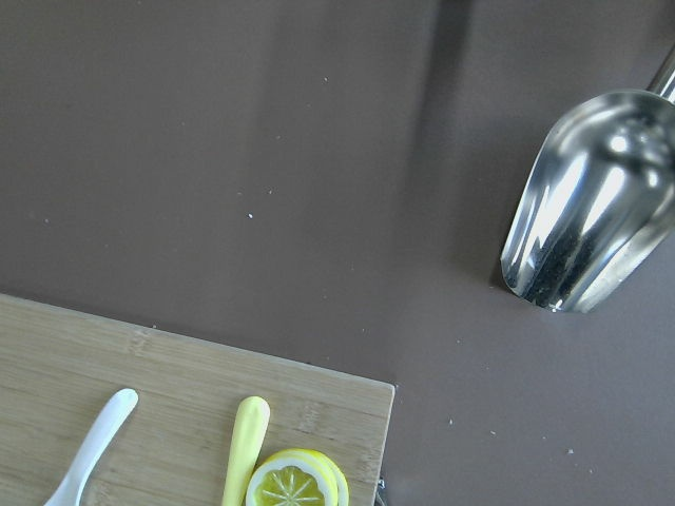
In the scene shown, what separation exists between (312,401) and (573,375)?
7.07 inches

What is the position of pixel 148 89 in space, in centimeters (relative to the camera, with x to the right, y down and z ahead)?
(-15.2, -12.9, 38.8)

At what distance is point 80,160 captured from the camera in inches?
15.33

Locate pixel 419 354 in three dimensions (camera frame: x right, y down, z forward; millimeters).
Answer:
(57, 73, 346)

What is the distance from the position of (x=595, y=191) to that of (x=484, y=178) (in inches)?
2.85

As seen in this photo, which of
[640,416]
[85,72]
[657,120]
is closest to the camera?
[657,120]

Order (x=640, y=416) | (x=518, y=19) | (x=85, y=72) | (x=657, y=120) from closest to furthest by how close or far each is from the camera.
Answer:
(x=657, y=120)
(x=640, y=416)
(x=518, y=19)
(x=85, y=72)

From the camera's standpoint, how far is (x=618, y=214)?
315 millimetres

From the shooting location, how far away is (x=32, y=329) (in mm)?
363

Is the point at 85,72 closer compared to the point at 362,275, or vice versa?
the point at 362,275

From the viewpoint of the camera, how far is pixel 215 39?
0.386 metres

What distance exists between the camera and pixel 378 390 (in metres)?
0.333

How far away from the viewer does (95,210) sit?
0.384 metres

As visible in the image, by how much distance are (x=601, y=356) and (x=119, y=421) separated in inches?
13.21

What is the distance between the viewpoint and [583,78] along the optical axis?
13.82 inches

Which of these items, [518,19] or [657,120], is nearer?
[657,120]

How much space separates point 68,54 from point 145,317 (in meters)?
0.227

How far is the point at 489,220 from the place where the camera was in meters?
0.350

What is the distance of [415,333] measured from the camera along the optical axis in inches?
13.71

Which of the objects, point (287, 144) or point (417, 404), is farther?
point (287, 144)

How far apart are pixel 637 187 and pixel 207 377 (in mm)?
316

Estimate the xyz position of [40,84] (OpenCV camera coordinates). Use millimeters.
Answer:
(-245, -137, 399)

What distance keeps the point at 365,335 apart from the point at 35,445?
0.252 meters
